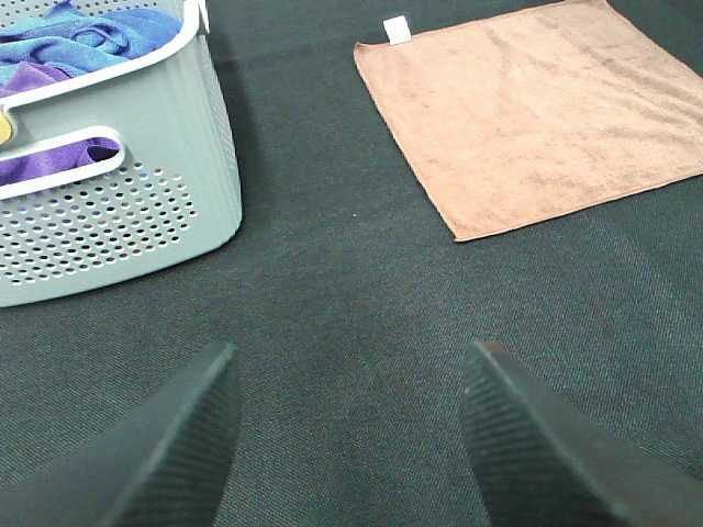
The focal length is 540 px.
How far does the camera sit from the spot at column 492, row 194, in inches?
19.5 inches
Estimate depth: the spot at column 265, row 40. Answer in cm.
70.4 centimeters
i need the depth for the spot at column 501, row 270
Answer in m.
0.440 meters
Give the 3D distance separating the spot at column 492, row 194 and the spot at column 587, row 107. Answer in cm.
16.9 centimeters
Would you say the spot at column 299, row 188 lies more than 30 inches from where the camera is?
No
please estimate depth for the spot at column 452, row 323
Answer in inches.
16.1 inches
